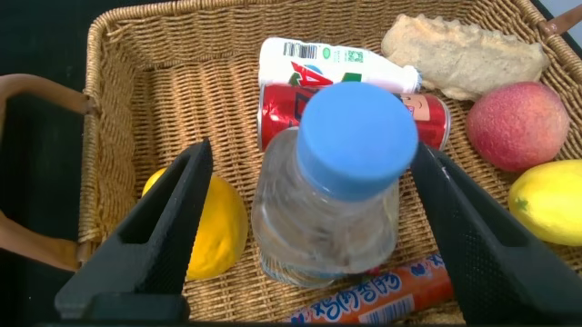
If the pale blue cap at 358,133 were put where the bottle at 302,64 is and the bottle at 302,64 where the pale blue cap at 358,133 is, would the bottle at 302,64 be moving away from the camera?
No.
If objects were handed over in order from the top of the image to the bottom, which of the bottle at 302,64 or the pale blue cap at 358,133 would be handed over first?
The bottle.
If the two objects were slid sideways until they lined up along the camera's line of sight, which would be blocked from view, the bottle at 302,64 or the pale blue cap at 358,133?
The bottle.
